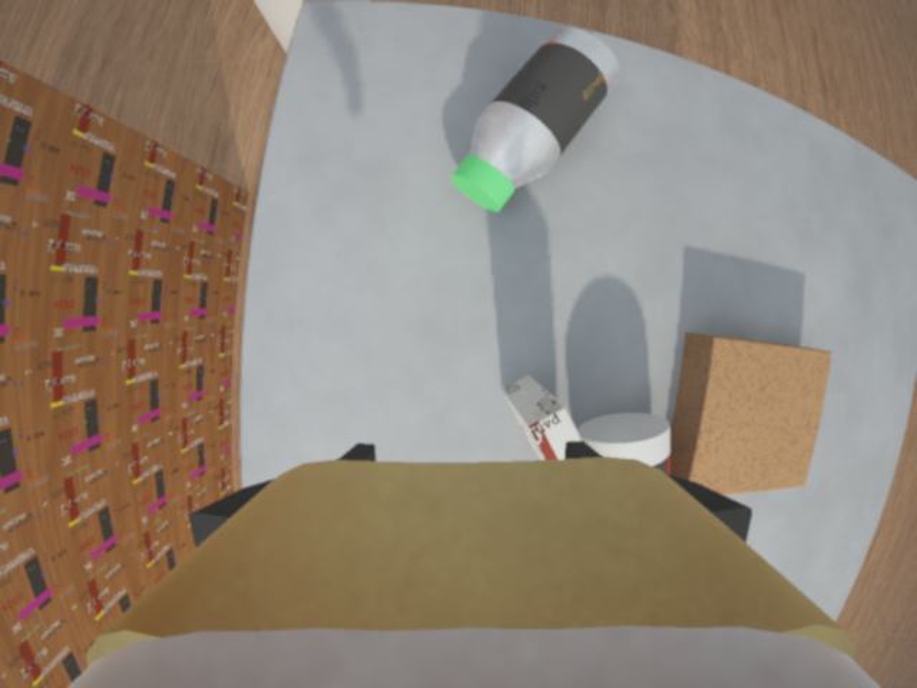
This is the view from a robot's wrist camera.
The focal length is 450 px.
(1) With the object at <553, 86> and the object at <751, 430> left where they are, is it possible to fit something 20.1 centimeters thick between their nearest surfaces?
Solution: Nope.
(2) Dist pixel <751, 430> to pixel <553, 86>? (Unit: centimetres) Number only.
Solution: 22.5
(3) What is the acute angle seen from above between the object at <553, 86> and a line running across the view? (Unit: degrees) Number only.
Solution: 54
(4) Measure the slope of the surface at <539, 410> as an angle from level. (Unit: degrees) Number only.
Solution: 90
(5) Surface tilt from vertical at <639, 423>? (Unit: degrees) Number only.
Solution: 0
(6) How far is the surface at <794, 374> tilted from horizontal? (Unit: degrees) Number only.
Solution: 0
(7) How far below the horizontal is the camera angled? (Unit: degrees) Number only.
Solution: 84
